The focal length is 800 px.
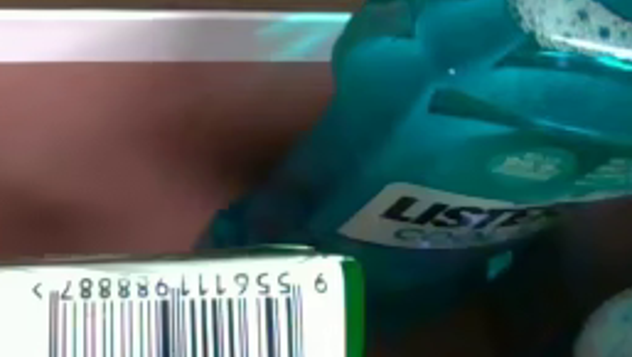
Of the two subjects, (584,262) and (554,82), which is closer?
(554,82)

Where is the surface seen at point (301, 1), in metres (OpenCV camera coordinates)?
(-0.006, -0.057, 0.272)

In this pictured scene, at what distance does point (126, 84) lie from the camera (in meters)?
0.15

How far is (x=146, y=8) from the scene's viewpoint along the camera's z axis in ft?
0.82

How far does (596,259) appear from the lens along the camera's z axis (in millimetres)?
199

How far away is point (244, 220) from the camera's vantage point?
173 millimetres

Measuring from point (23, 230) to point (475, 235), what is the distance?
0.365 ft

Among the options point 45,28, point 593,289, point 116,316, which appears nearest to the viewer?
point 116,316

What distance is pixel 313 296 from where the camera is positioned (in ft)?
0.27

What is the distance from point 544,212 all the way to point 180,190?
0.294ft

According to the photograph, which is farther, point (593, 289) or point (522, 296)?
point (522, 296)

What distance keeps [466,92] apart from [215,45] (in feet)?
0.18

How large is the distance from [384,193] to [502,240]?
31 mm

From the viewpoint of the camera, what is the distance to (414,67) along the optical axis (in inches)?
4.36

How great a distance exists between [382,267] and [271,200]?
2.5 centimetres

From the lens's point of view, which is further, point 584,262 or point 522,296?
point 522,296

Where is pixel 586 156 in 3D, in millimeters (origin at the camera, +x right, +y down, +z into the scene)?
(36, -3, 118)

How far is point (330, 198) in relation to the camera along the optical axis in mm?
142

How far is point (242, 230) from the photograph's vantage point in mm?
175

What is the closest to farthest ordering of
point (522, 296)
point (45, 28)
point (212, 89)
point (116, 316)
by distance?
point (116, 316) < point (45, 28) < point (212, 89) < point (522, 296)

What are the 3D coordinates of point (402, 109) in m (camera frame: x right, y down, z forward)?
(0.011, -0.009, 0.116)

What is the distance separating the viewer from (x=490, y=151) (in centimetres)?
11.7

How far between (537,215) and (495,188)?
1.8 cm
